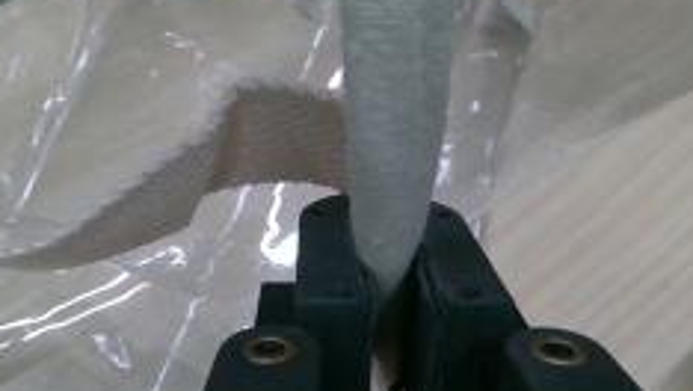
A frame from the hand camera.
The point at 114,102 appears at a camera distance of 0.301 m.
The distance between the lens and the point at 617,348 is 0.241 m.
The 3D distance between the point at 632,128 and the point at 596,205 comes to 0.045 m.
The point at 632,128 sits 0.290 m from the camera.
